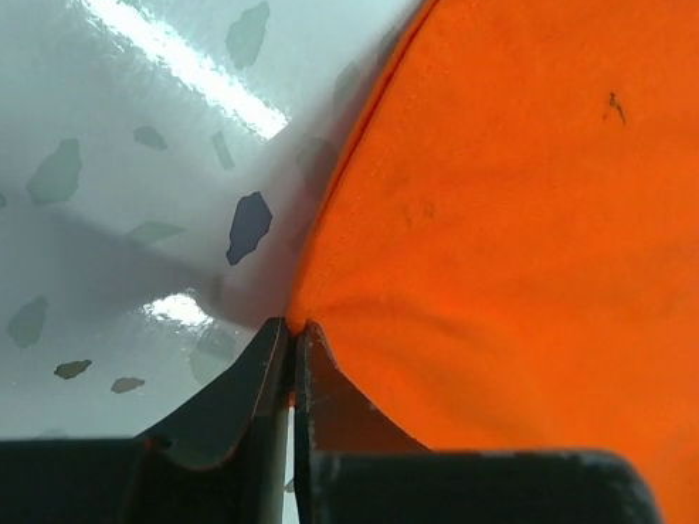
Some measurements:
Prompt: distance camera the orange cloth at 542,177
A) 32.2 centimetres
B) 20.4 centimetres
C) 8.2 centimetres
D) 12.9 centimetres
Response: B)

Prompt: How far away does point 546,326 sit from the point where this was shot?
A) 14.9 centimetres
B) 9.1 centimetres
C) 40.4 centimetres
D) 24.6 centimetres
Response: D)

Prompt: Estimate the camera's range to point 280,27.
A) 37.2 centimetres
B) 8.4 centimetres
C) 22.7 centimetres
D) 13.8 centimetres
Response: D)

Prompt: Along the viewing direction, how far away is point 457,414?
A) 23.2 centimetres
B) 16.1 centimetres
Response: A)

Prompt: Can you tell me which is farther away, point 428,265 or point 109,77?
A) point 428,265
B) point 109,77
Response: A)

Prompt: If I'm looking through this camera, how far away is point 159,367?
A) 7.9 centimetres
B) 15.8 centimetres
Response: B)

